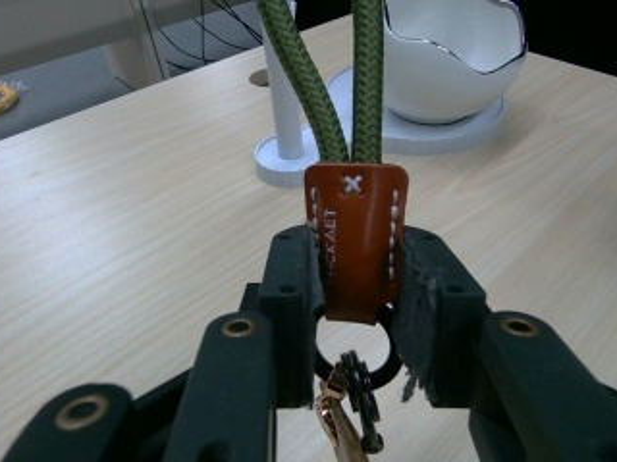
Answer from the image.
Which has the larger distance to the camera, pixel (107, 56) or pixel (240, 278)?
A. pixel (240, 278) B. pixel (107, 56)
B

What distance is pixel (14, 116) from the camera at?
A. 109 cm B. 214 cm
B

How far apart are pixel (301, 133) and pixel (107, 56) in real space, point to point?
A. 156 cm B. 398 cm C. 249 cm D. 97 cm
C

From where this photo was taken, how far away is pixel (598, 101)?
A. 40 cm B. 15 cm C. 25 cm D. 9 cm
A

